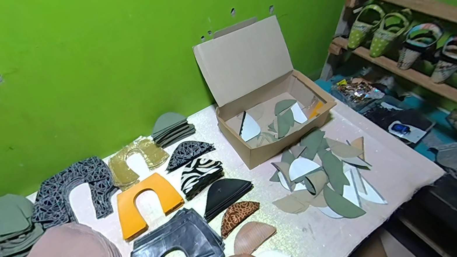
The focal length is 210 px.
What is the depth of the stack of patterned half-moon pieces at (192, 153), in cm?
67.4
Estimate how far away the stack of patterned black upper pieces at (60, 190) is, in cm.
58.7
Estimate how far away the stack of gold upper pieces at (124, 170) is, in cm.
66.2
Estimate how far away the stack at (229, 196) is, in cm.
57.5
